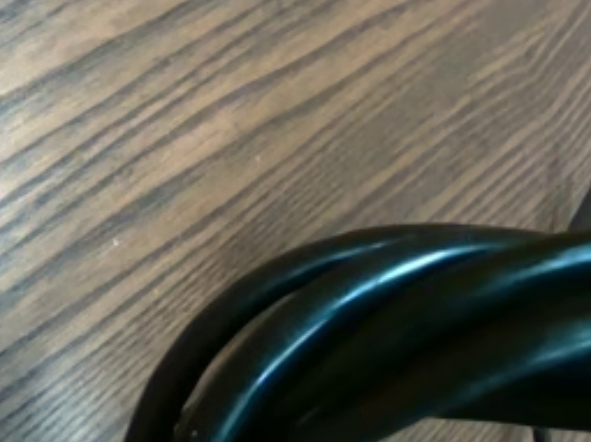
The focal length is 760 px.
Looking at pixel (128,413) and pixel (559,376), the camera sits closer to pixel (559,376).
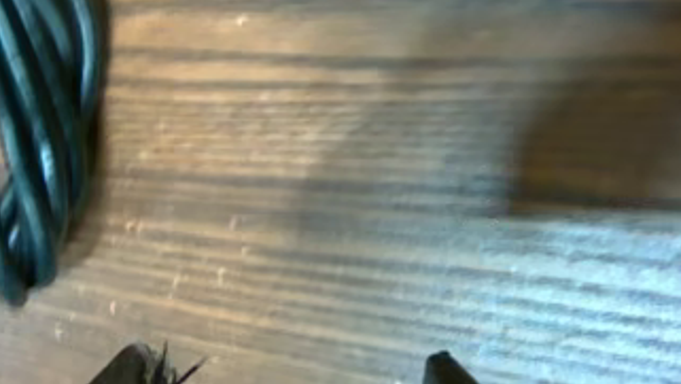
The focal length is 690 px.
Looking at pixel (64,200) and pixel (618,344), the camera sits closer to pixel (618,344).
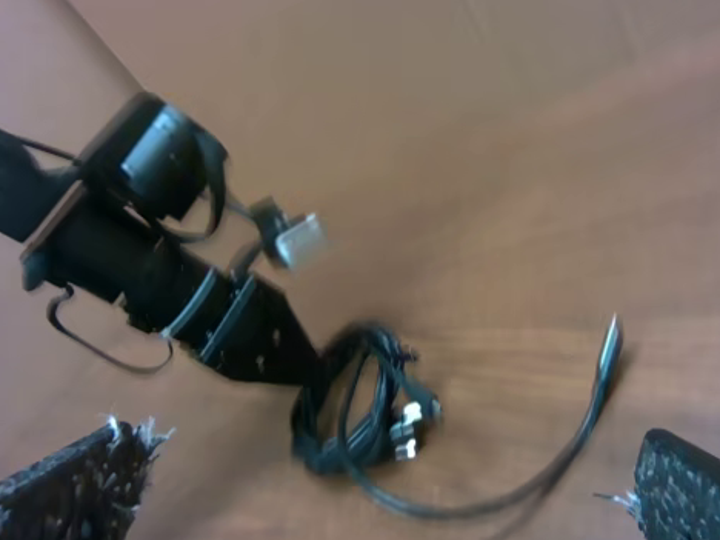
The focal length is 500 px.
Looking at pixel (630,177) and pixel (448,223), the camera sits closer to pixel (630,177).
